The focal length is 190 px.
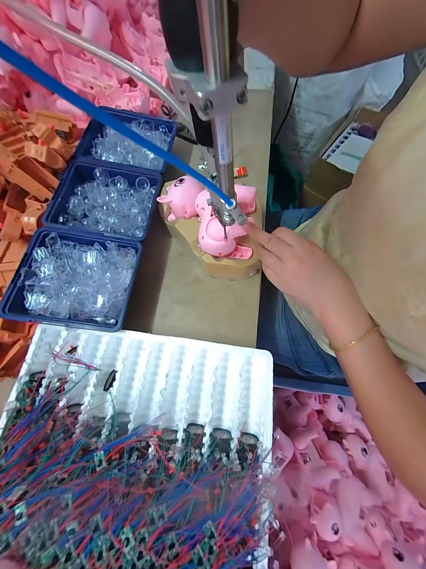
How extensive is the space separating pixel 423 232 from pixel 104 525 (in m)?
0.396

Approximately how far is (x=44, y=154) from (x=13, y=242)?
6.08 inches

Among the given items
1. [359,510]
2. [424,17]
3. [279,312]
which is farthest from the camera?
[359,510]

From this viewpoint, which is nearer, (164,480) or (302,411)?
(164,480)

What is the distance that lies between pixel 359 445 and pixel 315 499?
0.198 meters

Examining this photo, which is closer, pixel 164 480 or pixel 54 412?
pixel 164 480

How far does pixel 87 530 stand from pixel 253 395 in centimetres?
21.7

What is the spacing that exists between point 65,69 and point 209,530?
828 millimetres

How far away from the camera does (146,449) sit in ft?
0.766

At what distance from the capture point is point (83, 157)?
1.125 ft

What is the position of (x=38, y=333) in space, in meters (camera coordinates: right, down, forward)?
(-0.258, 0.072, 0.278)

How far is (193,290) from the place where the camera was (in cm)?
32.9

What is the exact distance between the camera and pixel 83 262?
0.981 feet

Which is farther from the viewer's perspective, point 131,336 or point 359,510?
point 359,510

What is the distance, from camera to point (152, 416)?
26.4cm

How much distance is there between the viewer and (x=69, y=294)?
0.906ft

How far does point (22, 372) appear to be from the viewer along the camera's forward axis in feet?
0.852

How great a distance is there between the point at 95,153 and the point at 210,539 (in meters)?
0.566

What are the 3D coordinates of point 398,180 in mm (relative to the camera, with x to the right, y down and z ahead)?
(172, -97, 174)

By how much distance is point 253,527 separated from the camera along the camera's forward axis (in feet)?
0.640

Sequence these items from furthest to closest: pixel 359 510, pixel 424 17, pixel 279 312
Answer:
pixel 359 510 > pixel 279 312 > pixel 424 17

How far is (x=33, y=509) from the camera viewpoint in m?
0.189

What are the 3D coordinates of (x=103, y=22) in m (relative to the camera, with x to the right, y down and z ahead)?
(-0.239, -0.570, 0.410)
